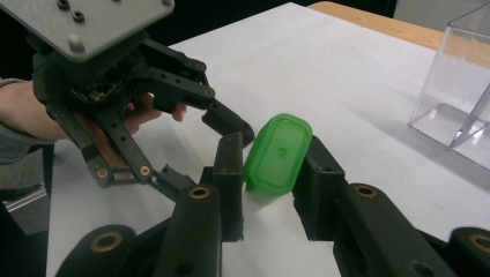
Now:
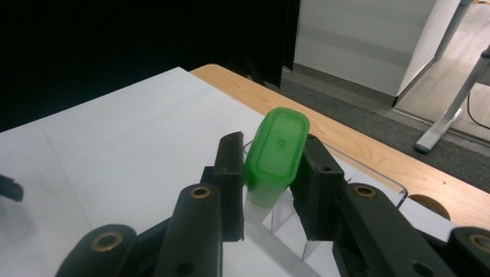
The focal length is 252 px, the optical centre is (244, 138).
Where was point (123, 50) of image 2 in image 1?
[222, 0]
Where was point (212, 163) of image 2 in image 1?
[351, 82]
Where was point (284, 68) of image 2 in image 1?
hidden
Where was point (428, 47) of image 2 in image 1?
out of view
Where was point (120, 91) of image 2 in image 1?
[235, 24]
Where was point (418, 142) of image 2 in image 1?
out of view
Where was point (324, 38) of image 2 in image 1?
out of view
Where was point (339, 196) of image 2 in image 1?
on the gripper
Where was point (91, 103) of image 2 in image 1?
[210, 34]
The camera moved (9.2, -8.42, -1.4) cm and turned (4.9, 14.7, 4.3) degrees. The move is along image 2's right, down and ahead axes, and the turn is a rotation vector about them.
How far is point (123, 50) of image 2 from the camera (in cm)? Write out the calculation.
Same point in image 1: (222, 0)
Lens distortion: small
With the camera's turn undone = (222, 0) rotated by (-4.9, -14.7, -4.3) degrees = (146, 24)
Parallax in y = 24 - 50 = -26 px
Pixels from centre = 24 - 138 = -114 px
Depth = (focal length * move down - pixels from centre * move ahead) / parallax = (252 * (-8.42) - (-114) * (-1.4)) / (-26) = (-2121.84 - 159.6) / (-26) = -2281.44 / (-26) = 87.7 cm
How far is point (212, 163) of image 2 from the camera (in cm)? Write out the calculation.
Same point in image 1: (351, 82)
Lens distortion: small
With the camera's turn undone = (351, 82) rotated by (-4.9, -14.7, -4.3) degrees = (277, 102)
Parallax in x = 277 - 212 = 65 px
Pixels from centre = 277 - 244 = 33 px
Depth = (focal length * move right - pixels from centre * move ahead) / parallax = (252 * 9.2 - 33 * (-1.4)) / 65 = (2318.4 - (-46.2)) / 65 = 2364.6 / 65 = 36.4 cm
